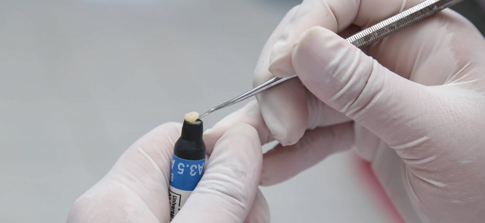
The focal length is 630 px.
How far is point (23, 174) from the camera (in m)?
0.259
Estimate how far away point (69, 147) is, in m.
0.273
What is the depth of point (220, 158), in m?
0.215
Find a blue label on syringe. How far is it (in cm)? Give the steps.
Location: (186, 173)
Opposite edges: (170, 183), (205, 160)
Size in the image = sqrt((205 - 170)^2 + (183 - 160)^2) = 42 px
True size ≈ 1.4 cm
Distance from the camera = focal length * true size / size in the image = 630 * 1.4 / 42 = 21.0 cm
